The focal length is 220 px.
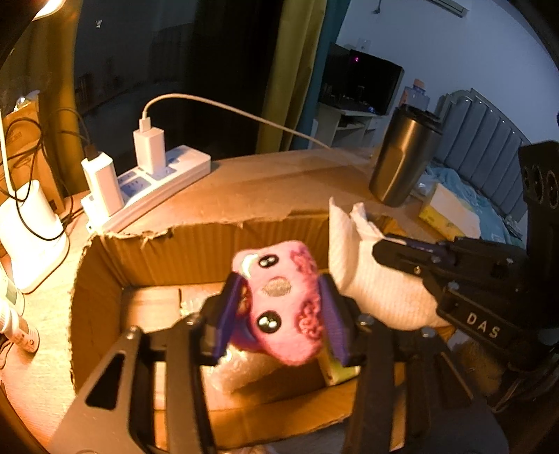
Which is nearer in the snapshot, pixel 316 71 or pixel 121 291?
pixel 121 291

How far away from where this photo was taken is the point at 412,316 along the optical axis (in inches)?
4.82

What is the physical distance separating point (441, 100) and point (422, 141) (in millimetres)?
1831

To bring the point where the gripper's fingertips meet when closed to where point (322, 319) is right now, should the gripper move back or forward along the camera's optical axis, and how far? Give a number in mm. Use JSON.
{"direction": "back", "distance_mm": 31}

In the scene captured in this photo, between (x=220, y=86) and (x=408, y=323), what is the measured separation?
830 millimetres

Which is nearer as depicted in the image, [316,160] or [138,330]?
[138,330]

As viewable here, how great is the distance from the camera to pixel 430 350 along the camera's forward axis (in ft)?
0.176

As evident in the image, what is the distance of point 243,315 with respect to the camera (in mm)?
105

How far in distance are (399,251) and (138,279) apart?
200mm

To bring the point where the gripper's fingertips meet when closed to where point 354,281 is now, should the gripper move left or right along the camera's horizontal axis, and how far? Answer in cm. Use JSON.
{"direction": "right", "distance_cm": 5.7}

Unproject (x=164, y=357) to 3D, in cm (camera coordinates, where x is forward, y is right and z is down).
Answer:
(6.4, -4.5, 5.2)

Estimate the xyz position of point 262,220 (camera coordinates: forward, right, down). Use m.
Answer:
(0.148, -0.011, -0.004)

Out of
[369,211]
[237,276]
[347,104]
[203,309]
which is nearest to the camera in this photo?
[203,309]

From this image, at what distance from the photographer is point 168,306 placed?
0.149m

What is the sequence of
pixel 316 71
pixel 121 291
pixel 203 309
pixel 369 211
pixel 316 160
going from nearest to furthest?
pixel 203 309
pixel 121 291
pixel 369 211
pixel 316 160
pixel 316 71

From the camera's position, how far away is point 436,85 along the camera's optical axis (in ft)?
3.783

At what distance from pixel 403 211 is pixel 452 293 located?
290 millimetres

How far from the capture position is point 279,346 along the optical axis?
93 mm

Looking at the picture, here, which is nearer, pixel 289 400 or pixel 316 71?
pixel 289 400

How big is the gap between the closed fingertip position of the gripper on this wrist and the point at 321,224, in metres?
0.061

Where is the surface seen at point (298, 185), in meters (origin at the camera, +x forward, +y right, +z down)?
(0.321, 0.031, -0.061)

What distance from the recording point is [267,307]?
10.2 cm

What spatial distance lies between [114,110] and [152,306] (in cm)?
59.6

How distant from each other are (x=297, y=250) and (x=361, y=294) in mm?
63

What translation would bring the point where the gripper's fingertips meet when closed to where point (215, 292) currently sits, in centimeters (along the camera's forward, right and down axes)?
(3.9, -5.3, 2.2)

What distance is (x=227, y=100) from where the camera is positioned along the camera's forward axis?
2.279 feet

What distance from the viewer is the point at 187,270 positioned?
156 millimetres
